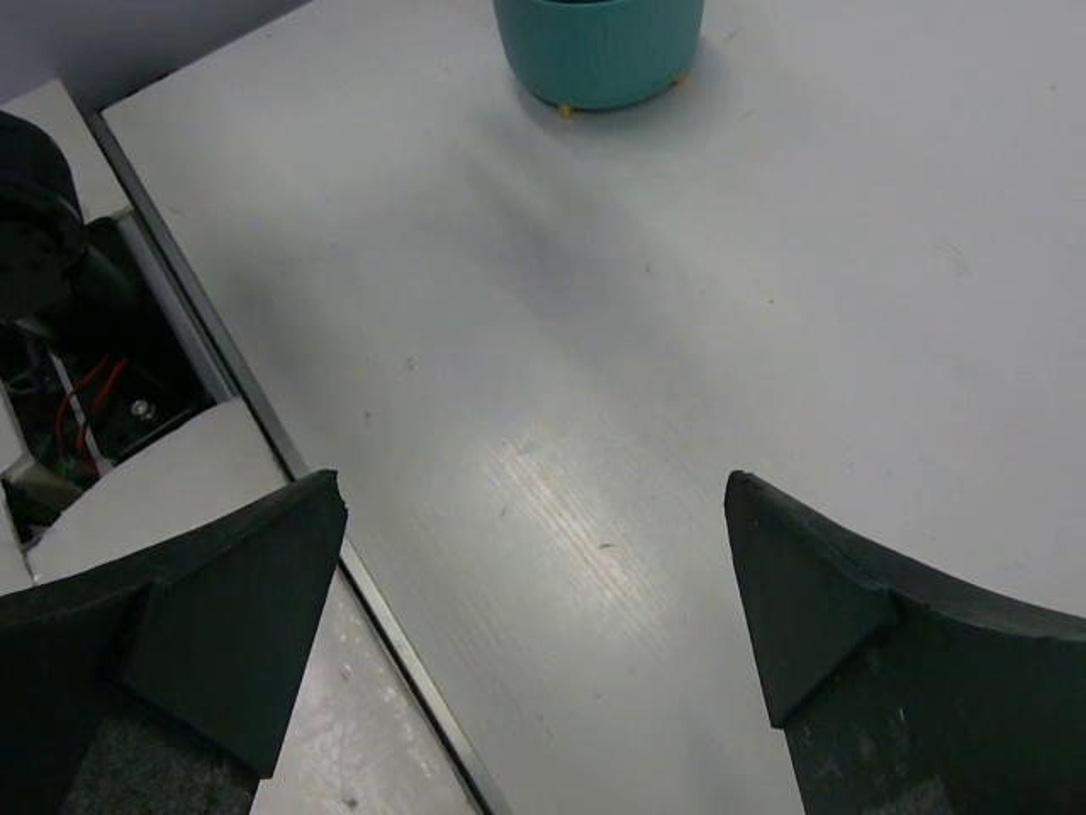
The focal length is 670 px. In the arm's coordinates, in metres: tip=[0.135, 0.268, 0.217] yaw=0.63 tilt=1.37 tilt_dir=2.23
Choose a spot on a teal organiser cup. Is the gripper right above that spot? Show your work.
Teal organiser cup: pixel (586, 55)
Where the gripper would land: (602, 639)
Offset right in the picture ≈ 0.005 m, after correcting for the viewing angle (in raw pixels, the point is left of the landing spot)
Offset up in the picture ≈ 0.348 m
Picture right, in the arm's axes = (cos(yaw), sin(yaw)) = (cos(0.63), sin(0.63)) = (0.808, 0.589)
Picture up, in the arm's axes = (-sin(yaw), cos(yaw)) = (-0.589, 0.808)
Move = offset right × picture right + offset up × picture up = 0.005 × (0.808, 0.589) + 0.348 × (-0.589, 0.808) = (-0.201, 0.284) m
Goal = tip + move = (0.135, 0.268) + (-0.201, 0.284) = (-0.066, 0.552) m
Length of the move = √((-0.201)² + 0.284²) = 0.348 m
Lined up (within 0.02 m)? 0.348 ≥ 0.02, so no
